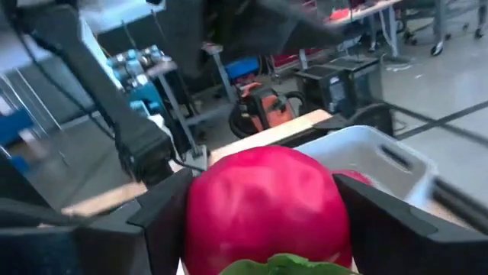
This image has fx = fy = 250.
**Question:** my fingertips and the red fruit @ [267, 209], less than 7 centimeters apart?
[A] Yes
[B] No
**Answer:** A

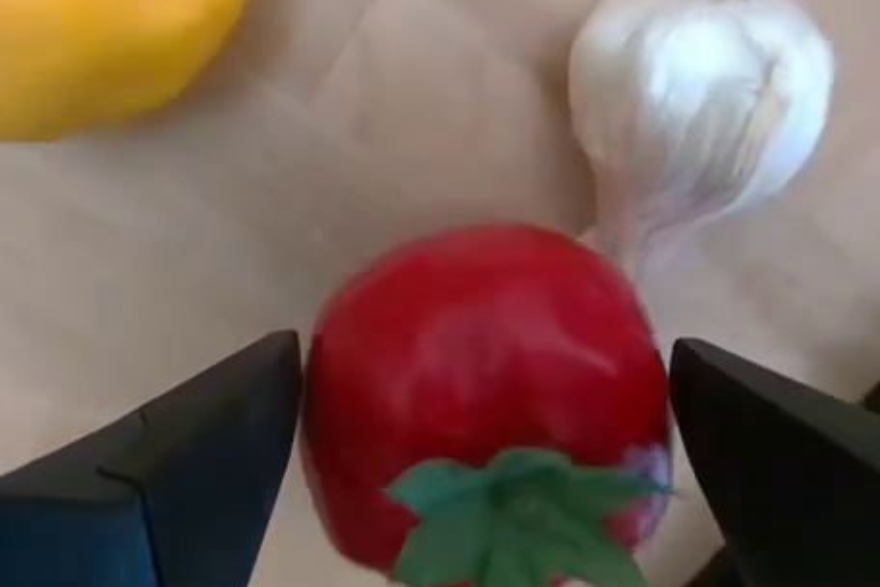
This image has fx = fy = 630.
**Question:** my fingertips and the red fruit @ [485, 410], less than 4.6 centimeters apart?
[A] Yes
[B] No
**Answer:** A

